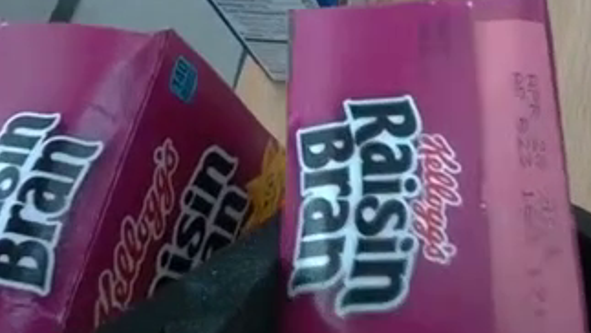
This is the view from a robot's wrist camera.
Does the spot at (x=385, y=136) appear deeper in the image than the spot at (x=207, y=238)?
No
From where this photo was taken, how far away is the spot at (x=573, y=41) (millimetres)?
Roughly 206mm
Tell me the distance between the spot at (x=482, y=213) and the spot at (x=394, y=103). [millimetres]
Roughly 20mm
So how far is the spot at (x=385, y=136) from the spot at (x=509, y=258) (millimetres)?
Roughly 23mm
